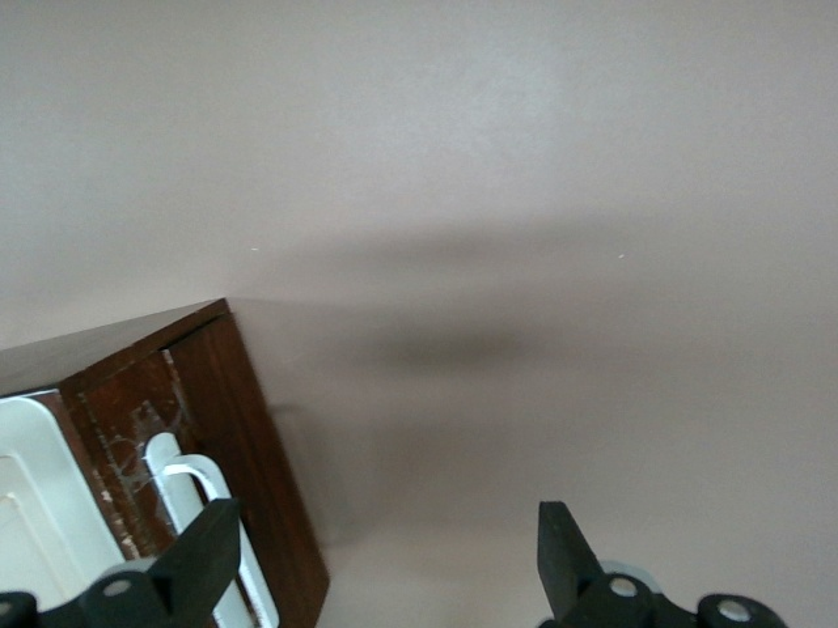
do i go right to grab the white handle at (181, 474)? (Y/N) N
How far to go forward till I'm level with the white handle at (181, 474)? 18.7 centimetres
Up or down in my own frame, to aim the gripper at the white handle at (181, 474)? down
